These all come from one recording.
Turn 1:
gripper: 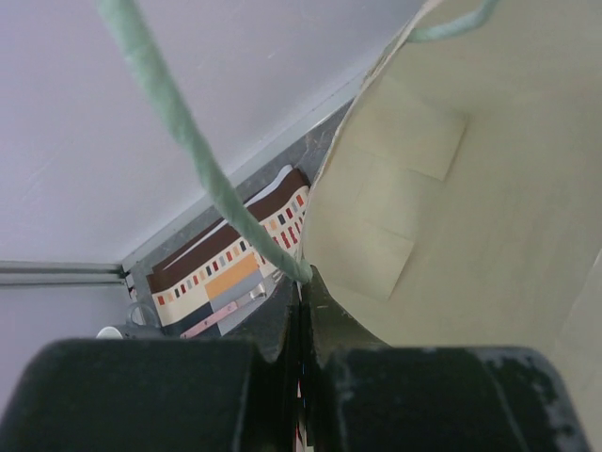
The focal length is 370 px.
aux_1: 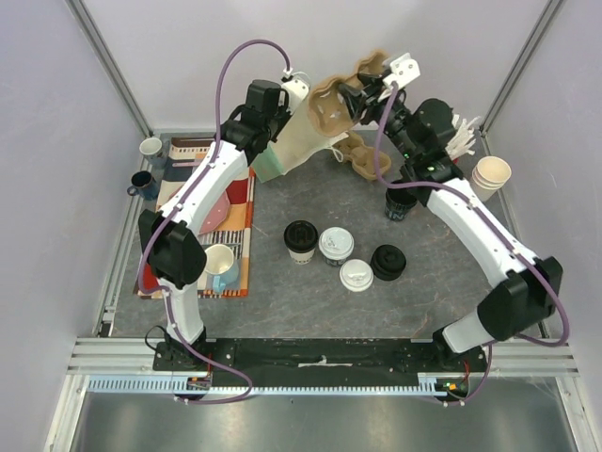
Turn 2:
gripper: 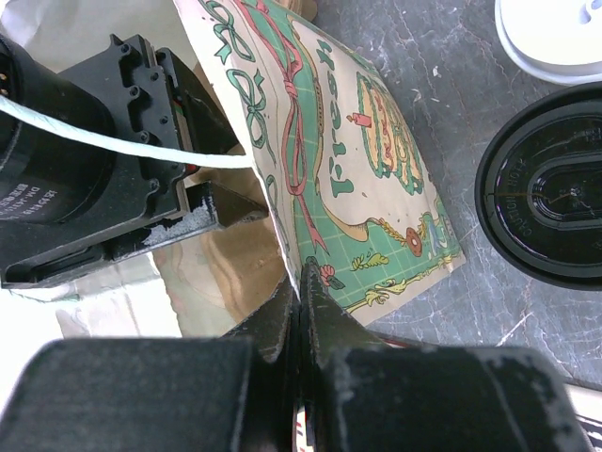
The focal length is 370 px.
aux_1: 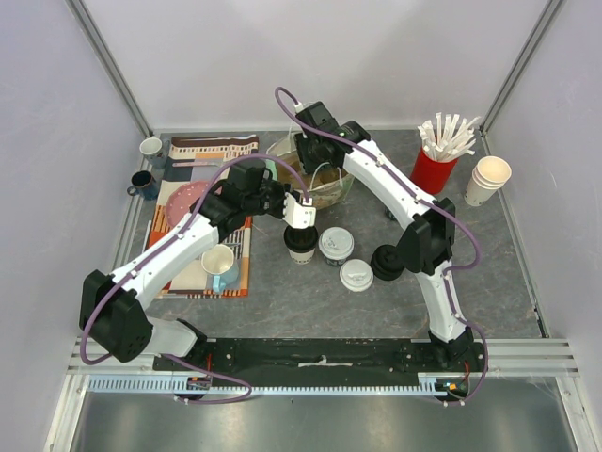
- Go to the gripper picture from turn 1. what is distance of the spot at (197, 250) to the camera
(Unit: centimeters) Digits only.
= 54.0
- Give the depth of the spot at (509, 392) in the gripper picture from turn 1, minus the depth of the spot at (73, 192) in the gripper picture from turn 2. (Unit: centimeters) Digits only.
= -9.9
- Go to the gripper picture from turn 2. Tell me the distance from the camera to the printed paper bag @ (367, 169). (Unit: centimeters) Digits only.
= 22.1
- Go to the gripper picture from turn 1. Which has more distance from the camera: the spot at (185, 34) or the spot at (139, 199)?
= spot at (139, 199)
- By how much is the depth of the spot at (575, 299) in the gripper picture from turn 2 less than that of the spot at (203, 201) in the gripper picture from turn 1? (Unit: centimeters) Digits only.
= 28.9
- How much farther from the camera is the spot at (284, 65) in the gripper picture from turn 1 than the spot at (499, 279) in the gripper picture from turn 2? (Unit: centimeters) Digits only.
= 10.3
